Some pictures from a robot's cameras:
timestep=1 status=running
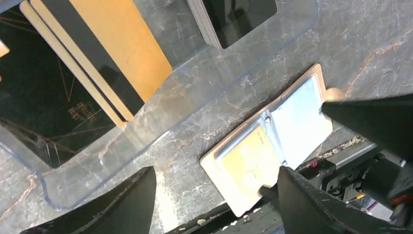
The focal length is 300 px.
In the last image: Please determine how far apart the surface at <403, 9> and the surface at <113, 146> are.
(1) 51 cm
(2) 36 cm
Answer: 2
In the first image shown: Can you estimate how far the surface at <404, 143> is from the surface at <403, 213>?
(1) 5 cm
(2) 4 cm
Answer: 1
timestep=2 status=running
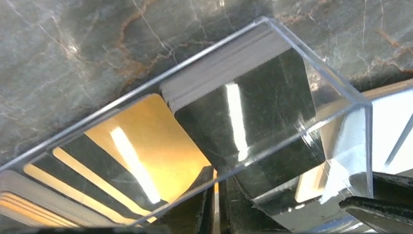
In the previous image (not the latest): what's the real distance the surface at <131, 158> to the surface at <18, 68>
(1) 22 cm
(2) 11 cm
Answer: 2
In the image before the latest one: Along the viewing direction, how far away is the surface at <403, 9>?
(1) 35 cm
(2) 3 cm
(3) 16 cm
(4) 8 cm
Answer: 1
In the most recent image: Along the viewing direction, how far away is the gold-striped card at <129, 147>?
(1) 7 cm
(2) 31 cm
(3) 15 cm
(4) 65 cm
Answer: 3
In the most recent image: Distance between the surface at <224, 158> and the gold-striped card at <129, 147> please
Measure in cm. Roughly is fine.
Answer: 5 cm.
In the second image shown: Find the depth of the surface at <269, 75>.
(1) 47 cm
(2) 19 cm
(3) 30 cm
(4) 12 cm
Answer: 4
